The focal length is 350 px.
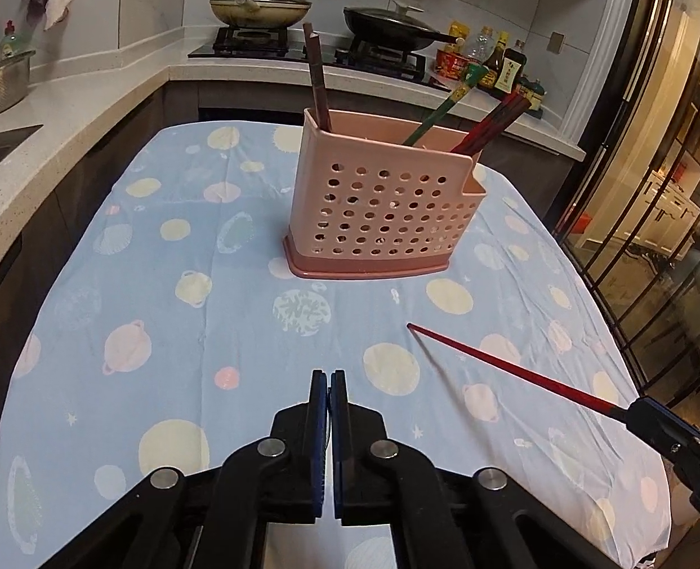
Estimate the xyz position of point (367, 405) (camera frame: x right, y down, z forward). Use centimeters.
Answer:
(1.4, 9.3, 25.5)

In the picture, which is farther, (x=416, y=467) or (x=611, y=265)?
(x=611, y=265)

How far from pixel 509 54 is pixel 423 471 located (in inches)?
55.74

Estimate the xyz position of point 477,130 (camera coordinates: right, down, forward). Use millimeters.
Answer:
(113, -134, 269)

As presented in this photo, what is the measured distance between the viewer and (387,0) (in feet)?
3.342

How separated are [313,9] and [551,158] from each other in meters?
1.030

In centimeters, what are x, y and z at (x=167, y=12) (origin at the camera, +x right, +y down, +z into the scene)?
(-59.5, -92.9, 77.4)

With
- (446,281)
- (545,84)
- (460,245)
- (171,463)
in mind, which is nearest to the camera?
(171,463)

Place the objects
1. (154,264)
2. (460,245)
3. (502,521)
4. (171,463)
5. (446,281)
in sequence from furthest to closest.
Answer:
(460,245), (446,281), (154,264), (171,463), (502,521)

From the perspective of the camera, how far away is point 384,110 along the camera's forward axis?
0.839m

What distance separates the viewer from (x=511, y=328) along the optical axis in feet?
1.152

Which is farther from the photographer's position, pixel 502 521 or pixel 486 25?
pixel 486 25

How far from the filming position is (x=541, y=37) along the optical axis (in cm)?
104.7

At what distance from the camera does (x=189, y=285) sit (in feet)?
0.945

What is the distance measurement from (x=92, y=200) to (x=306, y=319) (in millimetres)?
444

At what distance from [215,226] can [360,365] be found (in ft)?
0.692

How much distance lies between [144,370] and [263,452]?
0.203 metres

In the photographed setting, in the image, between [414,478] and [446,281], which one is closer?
[414,478]

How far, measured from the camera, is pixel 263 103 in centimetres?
77.8

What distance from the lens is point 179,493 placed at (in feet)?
0.191

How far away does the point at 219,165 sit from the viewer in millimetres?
434

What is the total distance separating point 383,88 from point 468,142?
0.632 m

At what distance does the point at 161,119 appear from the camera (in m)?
0.719
